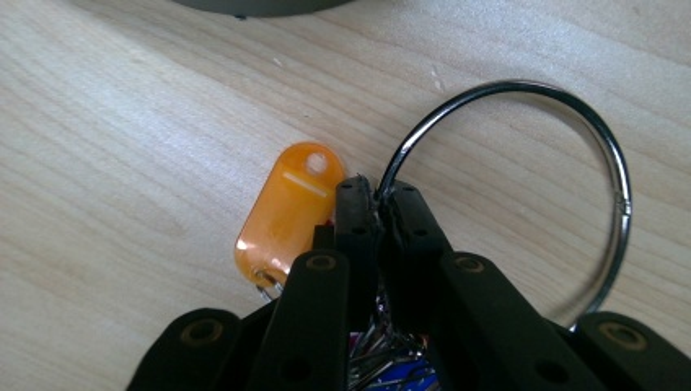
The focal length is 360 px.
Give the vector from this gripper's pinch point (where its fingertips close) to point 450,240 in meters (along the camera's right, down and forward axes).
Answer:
(0.025, 0.008, 0.003)

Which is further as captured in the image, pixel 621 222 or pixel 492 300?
pixel 621 222

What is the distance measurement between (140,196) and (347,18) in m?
0.08

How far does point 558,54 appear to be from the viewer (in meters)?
0.10

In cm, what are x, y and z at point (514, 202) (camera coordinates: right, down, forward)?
(5.3, 0.2, 11.2)

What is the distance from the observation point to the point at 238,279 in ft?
0.39

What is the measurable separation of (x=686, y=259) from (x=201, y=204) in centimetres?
15.9

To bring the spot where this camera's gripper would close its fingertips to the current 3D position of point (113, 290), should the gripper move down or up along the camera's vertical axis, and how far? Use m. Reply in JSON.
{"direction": "down", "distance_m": 0.026}

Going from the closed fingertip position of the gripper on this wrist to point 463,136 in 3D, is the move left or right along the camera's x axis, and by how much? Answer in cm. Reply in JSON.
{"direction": "right", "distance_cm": 2.7}

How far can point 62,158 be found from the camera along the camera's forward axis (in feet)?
0.36

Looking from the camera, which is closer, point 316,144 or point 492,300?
point 492,300

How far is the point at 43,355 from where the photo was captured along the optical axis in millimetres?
127

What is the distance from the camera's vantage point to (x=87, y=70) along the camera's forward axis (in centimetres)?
10.3

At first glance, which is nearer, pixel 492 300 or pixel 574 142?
pixel 492 300

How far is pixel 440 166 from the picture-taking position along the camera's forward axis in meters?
0.11

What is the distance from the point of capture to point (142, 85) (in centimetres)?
10.4

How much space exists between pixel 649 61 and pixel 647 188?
38mm

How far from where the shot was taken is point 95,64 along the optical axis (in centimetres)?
10.3

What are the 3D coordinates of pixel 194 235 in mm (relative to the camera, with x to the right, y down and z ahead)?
(-49, 13, 115)

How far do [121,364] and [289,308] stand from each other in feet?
0.35

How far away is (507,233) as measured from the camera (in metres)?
0.11

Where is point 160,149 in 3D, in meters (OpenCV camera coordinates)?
(-0.057, -0.014, 0.108)

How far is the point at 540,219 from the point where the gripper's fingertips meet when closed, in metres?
0.05

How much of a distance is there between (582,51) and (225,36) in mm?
102

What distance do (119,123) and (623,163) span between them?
0.506 ft
